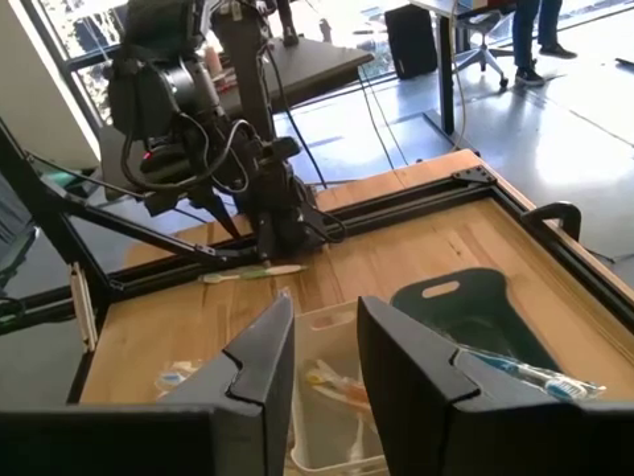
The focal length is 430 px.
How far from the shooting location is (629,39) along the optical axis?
10.270 ft

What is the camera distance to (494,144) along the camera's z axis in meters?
2.527

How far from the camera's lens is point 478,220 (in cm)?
73.2

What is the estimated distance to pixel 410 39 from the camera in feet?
10.871

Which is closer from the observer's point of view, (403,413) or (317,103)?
(403,413)

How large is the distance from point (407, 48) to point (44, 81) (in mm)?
2773

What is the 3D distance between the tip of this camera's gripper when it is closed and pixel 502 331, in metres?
0.489

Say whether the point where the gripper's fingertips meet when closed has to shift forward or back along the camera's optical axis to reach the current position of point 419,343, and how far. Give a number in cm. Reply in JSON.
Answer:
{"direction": "back", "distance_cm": 3.1}

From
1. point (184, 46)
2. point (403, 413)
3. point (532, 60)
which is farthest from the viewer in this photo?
point (532, 60)

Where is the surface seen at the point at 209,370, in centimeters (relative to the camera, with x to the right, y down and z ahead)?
(-1.7, 2.1, 6.6)

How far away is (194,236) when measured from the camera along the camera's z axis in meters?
0.881

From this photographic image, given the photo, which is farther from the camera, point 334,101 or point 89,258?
point 334,101

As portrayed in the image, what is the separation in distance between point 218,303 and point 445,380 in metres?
0.669

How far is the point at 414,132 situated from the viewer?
2794 mm

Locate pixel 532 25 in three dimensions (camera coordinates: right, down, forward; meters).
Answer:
(1.413, -1.394, 2.869)

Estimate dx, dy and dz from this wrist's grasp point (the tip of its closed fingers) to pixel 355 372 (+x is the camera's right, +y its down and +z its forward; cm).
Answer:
(4.4, 14.9, 42.7)

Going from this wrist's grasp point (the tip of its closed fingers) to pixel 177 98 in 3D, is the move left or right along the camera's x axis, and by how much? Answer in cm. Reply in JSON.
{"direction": "left", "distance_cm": 13.9}

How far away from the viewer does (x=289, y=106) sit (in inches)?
43.22

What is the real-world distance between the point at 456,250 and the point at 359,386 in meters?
0.309

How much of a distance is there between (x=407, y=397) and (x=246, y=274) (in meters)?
0.679

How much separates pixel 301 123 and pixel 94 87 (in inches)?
67.24

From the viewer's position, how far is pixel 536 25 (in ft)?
10.384

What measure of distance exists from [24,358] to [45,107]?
208.9 centimetres

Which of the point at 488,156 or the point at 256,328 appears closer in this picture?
the point at 256,328

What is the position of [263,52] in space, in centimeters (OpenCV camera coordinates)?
(-8.2, -28.1, 64.0)

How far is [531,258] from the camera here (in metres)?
0.637

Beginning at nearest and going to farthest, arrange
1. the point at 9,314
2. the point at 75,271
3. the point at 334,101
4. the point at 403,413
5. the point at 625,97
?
the point at 403,413, the point at 75,271, the point at 9,314, the point at 625,97, the point at 334,101
